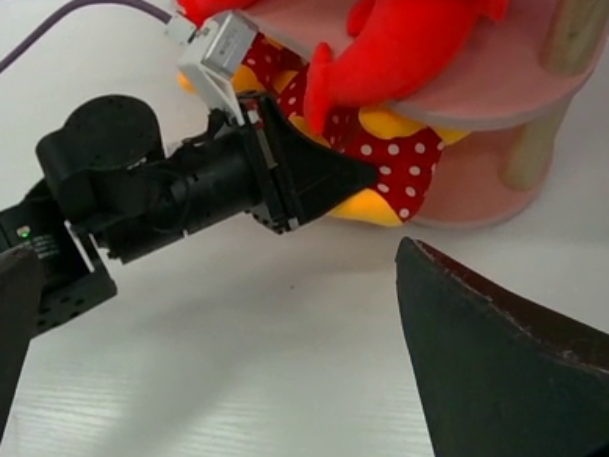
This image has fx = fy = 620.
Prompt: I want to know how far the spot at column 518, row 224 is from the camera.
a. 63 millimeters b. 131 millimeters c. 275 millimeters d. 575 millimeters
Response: d

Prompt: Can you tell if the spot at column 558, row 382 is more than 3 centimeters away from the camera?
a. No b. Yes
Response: b

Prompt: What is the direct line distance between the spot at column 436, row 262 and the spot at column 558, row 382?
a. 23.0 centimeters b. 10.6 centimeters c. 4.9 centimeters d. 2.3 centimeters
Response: c

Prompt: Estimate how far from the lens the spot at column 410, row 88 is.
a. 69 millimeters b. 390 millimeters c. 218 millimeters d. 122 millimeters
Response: b

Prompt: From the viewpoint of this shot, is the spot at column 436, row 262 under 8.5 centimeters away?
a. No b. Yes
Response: a

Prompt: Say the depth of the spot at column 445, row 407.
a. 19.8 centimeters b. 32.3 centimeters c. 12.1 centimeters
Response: c

